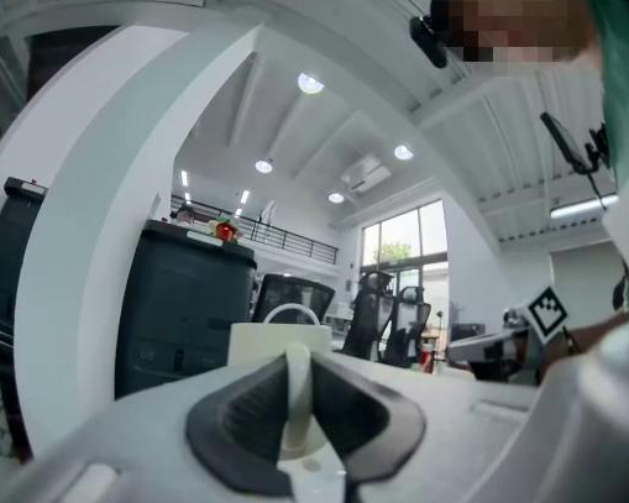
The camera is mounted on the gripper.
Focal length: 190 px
1. Find which of point (x=152, y=350) and point (x=241, y=122) lies farther from the camera. Answer in a sentence.
Between point (x=152, y=350) and point (x=241, y=122), the one lying at greater depth is point (x=241, y=122).
2. Can you tell how far point (x=345, y=195) is from the camera? A rough figure will do. Answer in a sentence.
As far as I can tell, point (x=345, y=195) is 650 cm from the camera.
3. I want to know how far point (x=345, y=195) is from point (x=147, y=361). A rough figure will do. Answer in a sentence.
Between point (x=345, y=195) and point (x=147, y=361), the distance is 672 cm.
4. Estimate the distance between the camera and point (x=147, y=361). A rough figure will do. Answer in a sentence.
Measured from the camera, point (x=147, y=361) is 43 cm away.
5. Tell me: point (x=287, y=282) or point (x=440, y=341), which is nearer the camera? Answer in a sentence.
The nearer to the camera, of point (x=287, y=282) and point (x=440, y=341), is point (x=287, y=282).
6. I want to know how far point (x=430, y=250) is from the camera. A rough figure will do. Answer in a sentence.
From the lens, point (x=430, y=250) is about 484 cm away.
